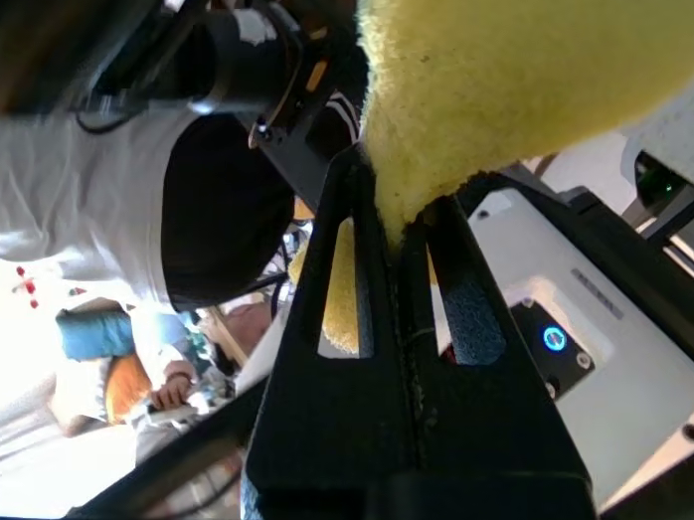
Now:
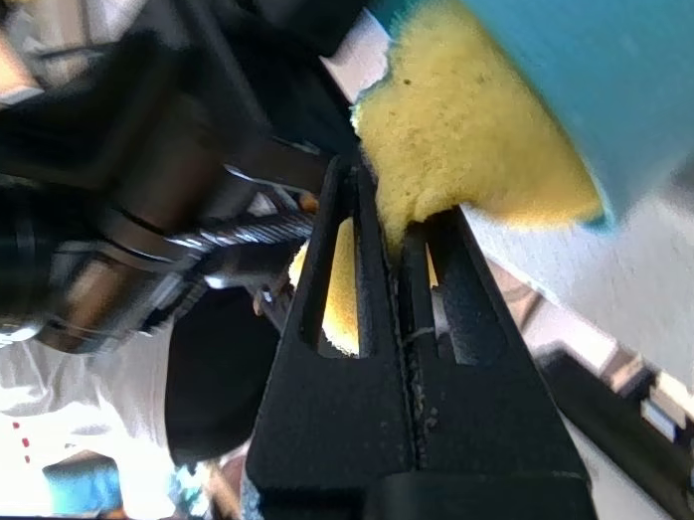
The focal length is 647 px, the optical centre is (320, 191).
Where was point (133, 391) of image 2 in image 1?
[128, 235]
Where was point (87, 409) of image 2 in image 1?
[84, 252]
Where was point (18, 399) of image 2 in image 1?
[11, 241]
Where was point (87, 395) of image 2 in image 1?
[83, 238]
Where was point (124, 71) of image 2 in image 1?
moved
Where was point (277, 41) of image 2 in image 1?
out of view
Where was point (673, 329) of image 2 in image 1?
out of view
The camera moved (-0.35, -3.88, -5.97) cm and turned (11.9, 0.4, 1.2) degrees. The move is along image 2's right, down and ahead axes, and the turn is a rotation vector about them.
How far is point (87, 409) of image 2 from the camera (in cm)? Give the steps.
Same point in image 1: (84, 252)
Lens distortion: small
With the camera's turn undone = (84, 252) rotated by (-11.9, -0.4, -1.2) degrees = (71, 398)
Shift in x = 71 - 87 = -16 px
Pixels from centre = 71 - 320 = -249 px
Depth = (focal length * move right - pixels from centre * move ahead) / shift = (647 * (-0.35) - (-249) * (-5.97)) / (-16) = (-226.45 - 1486.53) / (-16) = -1712.98 / (-16) = 107.1 cm
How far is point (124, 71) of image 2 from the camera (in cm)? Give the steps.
Same point in image 1: it moved, so can't triangulate
Depth: about 18.6 cm
